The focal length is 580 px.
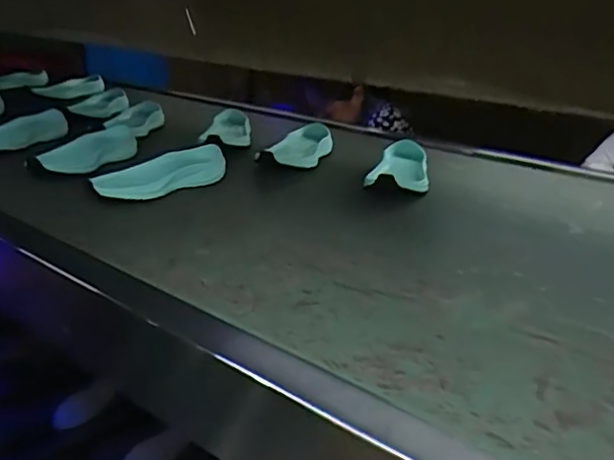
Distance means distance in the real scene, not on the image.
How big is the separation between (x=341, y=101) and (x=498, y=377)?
1.261 m

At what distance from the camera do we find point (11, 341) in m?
1.145

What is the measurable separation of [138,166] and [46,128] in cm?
33.1

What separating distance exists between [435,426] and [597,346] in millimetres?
185

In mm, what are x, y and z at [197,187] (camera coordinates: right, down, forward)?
(-151, -60, 802)

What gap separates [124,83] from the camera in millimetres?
1534

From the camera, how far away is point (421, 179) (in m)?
0.814

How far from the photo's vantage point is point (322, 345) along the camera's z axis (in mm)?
446

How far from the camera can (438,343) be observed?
0.457 meters

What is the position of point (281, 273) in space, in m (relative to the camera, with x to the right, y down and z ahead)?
(-0.024, 0.043, 0.561)

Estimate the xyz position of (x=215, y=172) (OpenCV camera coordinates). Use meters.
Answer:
(-0.128, -0.081, 0.808)

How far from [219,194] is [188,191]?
43 millimetres

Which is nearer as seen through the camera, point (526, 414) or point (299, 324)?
point (526, 414)

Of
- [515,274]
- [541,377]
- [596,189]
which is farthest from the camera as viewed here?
[596,189]

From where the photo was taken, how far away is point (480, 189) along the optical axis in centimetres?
81.5

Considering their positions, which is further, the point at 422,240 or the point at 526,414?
the point at 422,240

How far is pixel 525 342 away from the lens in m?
0.465

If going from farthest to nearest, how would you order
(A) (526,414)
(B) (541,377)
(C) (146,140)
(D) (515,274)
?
1. (C) (146,140)
2. (D) (515,274)
3. (B) (541,377)
4. (A) (526,414)

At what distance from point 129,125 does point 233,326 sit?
0.668 m

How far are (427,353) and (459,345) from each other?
0.032 metres

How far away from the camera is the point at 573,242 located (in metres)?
0.659

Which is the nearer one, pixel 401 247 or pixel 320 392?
pixel 320 392

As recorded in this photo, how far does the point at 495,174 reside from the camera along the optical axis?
2.896 feet
